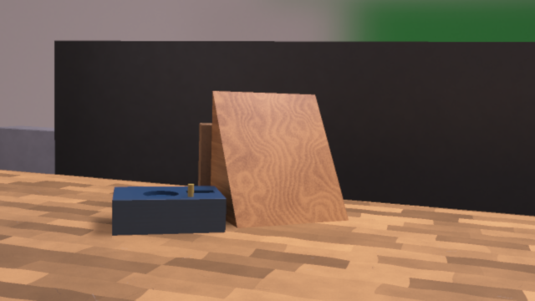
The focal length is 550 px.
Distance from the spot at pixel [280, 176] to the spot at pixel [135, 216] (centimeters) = 15.9 cm
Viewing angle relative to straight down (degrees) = 84 degrees
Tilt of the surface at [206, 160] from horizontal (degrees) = 90 degrees
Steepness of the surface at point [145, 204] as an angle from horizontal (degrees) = 89 degrees
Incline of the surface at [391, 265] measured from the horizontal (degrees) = 0 degrees
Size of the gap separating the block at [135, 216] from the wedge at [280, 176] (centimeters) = 0.5 cm
